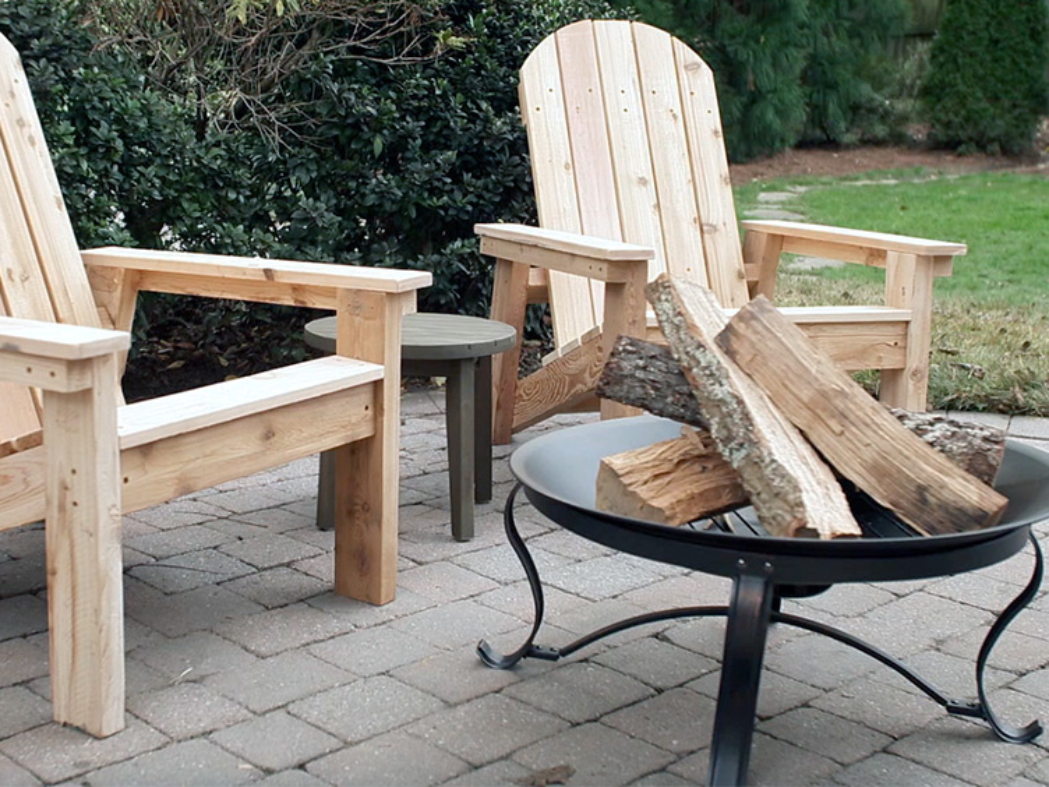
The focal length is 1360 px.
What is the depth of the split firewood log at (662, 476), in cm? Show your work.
Edges: (595, 506), (727, 463)
Real span ≈ 20.2 cm
Apparent span = √((727 − 595)² + (506 − 463)²) = 139 px
Depth = focal length × real span / apparent span = 1360 × 20.2 / 139 = 197.6 cm
